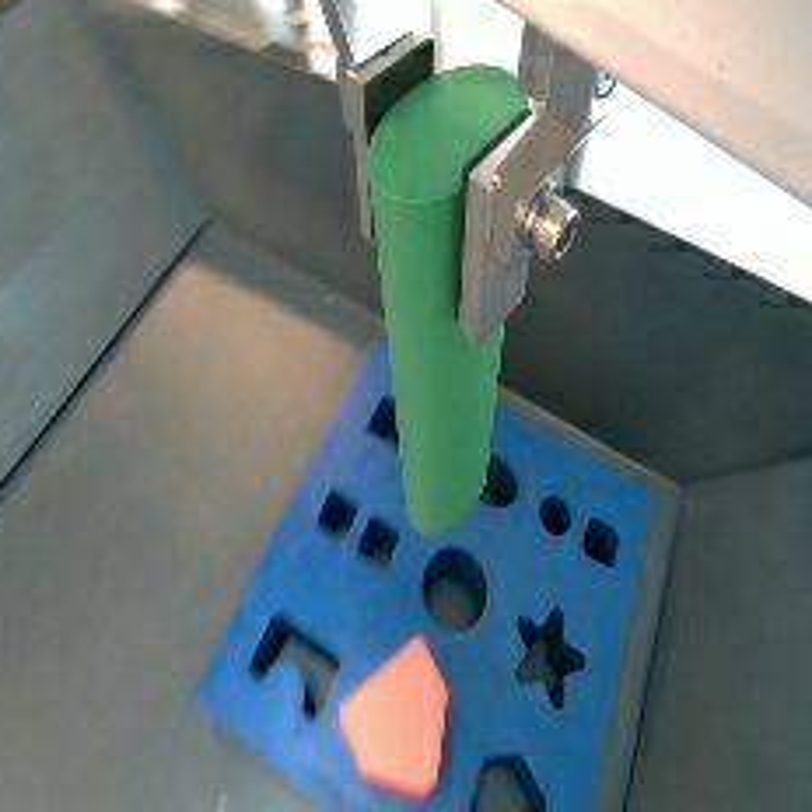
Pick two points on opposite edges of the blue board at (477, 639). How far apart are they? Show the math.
Physical size ≈ 23.0 cm
Opposite edges: (273, 537), (611, 706)
Apparent size = √((611 - 273)² + (706 - 537)²) = 378 px
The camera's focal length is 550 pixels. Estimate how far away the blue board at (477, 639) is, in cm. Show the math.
Distance = focal length × physical size / apparent size = 550 × 23.0 / 378 = 33.5 cm
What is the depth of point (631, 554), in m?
0.371
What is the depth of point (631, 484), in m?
0.392
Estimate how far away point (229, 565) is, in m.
0.412
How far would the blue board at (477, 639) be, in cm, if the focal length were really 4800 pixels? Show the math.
Distance = focal length × physical size / apparent size = 4800 × 23.0 / 378 = 292.1 cm
